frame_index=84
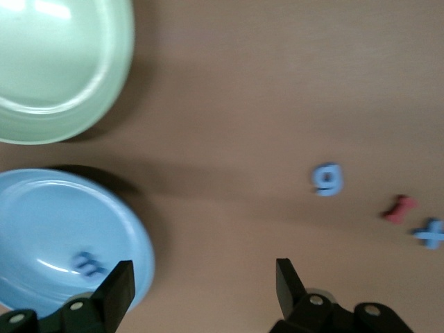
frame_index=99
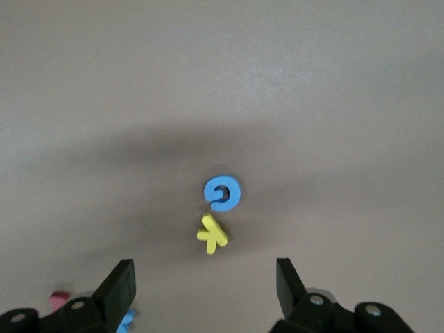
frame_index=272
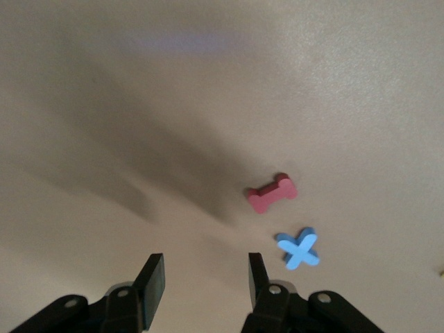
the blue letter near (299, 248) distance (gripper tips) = 7.7 centimetres.
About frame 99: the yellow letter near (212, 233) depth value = 23.9 centimetres.
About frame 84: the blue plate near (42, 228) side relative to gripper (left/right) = Left.
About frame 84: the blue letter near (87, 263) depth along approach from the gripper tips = 12.1 centimetres.
